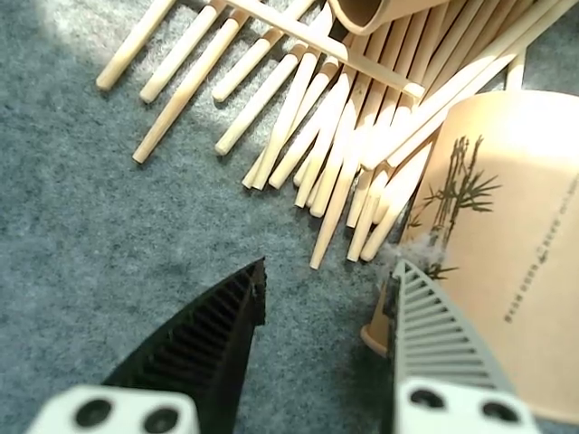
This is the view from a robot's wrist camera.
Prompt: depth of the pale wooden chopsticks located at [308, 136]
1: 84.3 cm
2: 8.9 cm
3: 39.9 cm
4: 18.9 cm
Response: 4

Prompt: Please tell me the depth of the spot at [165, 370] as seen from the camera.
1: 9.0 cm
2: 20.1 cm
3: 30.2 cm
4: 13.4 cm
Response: 1

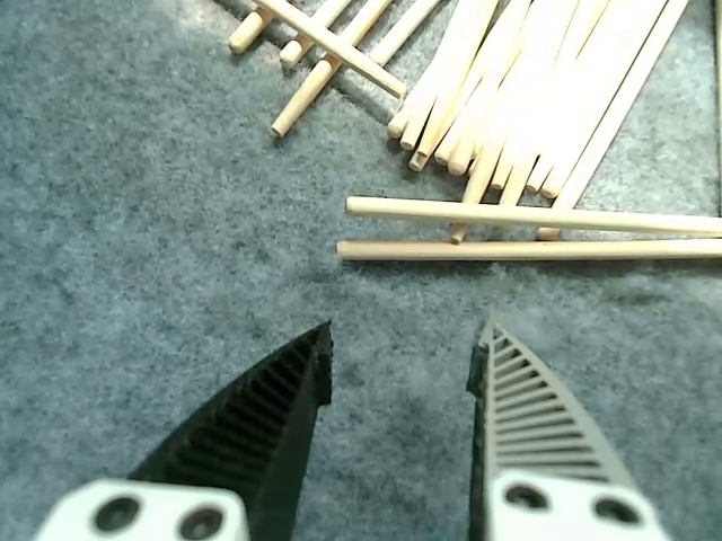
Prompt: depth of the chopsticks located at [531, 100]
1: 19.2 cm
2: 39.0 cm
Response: 1

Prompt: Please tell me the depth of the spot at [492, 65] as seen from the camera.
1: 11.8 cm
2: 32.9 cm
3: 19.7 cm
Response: 3

